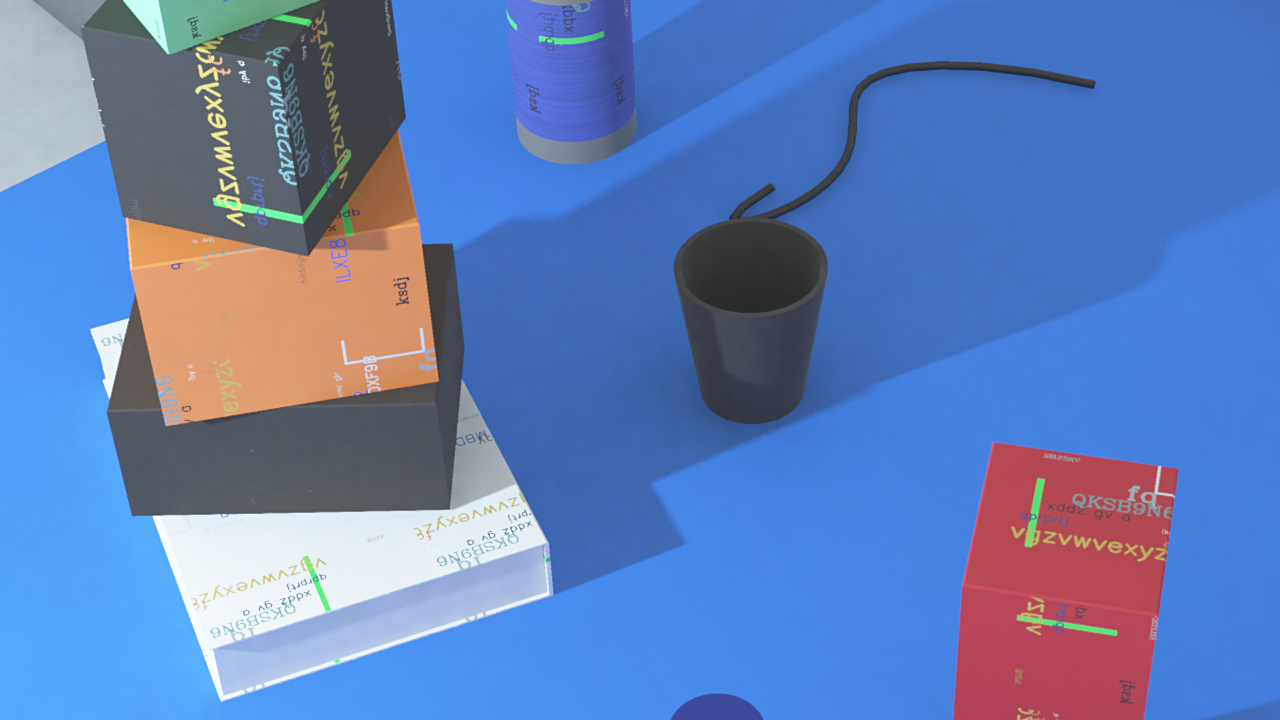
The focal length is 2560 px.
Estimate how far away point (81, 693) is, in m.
1.109
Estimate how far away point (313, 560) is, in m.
1.115
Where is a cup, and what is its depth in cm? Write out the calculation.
Position in the image: (751, 347)
Opposite edges: (739, 218), (783, 416)
Span in the image = sqrt((783 - 739)^2 + (416 - 218)^2) = 203 px
Actual span ≈ 9.6 cm
Distance from the camera = focal length * actual span / span in the image = 2560 * 9.6 / 203 = 121.1 cm
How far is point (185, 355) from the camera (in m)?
1.062
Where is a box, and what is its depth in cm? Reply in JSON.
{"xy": [248, 119], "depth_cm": 98.7}
